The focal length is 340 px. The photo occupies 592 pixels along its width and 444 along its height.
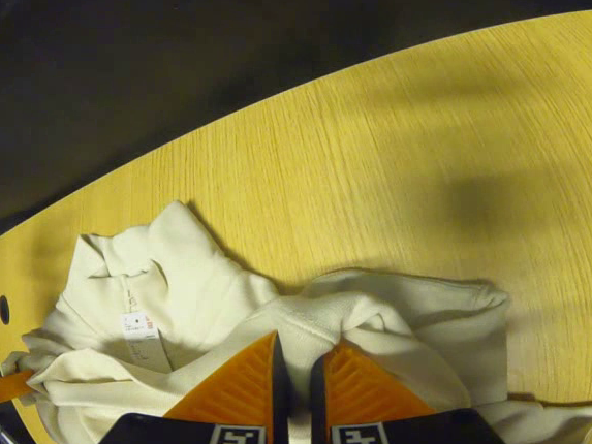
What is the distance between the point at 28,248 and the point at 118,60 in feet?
1.38

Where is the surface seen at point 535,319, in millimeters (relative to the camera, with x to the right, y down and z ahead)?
(152, 75, 163)

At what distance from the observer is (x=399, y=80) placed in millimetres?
238

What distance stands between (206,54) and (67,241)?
32.4cm

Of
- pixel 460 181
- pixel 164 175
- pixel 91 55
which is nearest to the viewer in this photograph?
pixel 91 55

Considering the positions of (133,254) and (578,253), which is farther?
(133,254)

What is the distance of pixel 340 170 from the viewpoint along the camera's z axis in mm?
240

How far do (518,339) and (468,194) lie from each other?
11.6 centimetres

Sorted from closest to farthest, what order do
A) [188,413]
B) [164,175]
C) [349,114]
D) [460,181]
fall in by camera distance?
[188,413] → [460,181] → [349,114] → [164,175]

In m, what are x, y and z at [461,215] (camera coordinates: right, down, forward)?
(0.109, -0.003, 0.199)

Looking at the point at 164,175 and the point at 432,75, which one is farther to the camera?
the point at 164,175

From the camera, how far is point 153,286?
25.8 centimetres

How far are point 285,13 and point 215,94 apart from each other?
4.03 inches

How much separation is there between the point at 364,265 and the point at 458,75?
0.19m

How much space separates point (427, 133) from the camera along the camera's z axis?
0.22 meters

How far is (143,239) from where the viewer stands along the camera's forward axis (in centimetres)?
27.7

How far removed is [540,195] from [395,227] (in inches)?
4.22

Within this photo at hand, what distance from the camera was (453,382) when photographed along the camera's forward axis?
127 mm

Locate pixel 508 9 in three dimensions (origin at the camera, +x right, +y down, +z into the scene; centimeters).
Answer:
(19.0, -20.6, 18.7)

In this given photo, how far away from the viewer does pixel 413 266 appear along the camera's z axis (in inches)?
8.02

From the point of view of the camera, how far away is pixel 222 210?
0.27 m

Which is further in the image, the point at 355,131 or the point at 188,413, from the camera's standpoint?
the point at 355,131

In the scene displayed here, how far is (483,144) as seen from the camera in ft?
0.66
